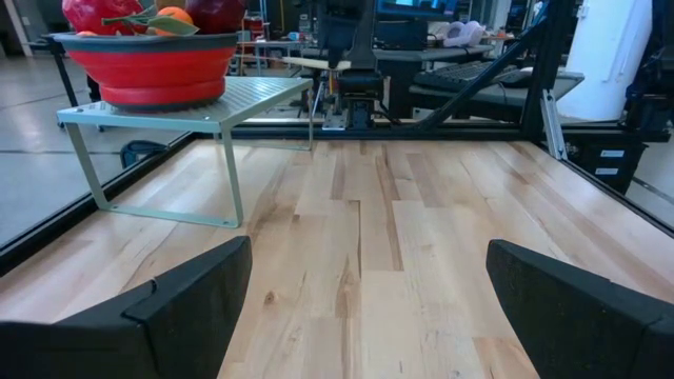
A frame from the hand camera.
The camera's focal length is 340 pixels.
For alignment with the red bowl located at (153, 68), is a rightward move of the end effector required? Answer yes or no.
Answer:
no
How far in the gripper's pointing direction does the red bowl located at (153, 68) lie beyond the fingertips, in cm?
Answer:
31.5 cm
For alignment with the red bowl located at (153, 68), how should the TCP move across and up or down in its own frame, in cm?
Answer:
22.5 cm to the left and 5.6 cm up
